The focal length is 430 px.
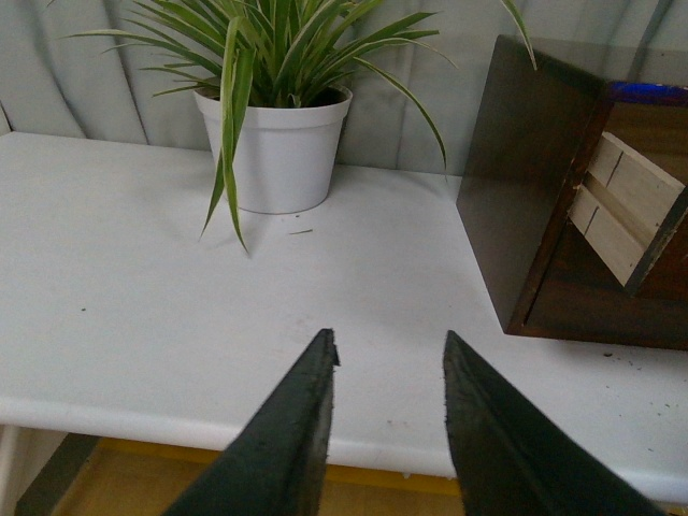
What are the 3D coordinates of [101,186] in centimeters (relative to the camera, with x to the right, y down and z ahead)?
(-31.0, -9.9, 54.5)

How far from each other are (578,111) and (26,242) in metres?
0.507

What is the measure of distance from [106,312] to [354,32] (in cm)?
43.2

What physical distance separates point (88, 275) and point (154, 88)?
1.138 feet

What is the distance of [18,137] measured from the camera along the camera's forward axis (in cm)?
65.5

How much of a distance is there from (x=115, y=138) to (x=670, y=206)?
0.711 meters

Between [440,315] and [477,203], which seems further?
[477,203]

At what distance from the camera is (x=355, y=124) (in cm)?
61.8

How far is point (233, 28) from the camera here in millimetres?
367

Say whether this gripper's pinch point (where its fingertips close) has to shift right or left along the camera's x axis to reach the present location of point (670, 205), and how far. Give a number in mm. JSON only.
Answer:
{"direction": "right", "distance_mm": 155}

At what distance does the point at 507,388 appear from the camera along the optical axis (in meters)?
0.078

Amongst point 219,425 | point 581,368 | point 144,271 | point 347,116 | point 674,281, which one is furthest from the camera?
point 347,116

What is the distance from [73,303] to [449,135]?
1.674 ft

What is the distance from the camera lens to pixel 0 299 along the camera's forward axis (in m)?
0.360

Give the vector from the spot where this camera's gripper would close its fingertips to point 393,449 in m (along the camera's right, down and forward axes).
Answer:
(0.022, 0.100, 0.170)

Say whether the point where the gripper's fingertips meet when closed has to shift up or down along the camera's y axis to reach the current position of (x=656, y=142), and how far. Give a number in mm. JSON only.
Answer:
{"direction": "up", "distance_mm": 96}

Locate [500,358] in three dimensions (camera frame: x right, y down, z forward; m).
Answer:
(0.127, 0.076, 0.345)

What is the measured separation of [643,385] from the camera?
0.334m

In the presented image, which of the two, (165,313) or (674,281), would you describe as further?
(165,313)

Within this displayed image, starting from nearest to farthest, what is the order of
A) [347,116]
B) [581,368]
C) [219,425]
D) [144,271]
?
[219,425] → [581,368] → [144,271] → [347,116]

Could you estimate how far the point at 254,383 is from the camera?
1.010 feet

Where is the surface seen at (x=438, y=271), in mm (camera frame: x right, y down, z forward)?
(98, 7, 446)

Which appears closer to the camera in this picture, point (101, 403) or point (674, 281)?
point (674, 281)

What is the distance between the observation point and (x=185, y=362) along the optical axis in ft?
1.049

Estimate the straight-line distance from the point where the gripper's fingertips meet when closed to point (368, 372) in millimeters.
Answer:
231

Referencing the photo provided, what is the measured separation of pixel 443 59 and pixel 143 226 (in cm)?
42.5

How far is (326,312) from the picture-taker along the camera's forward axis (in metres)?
0.378
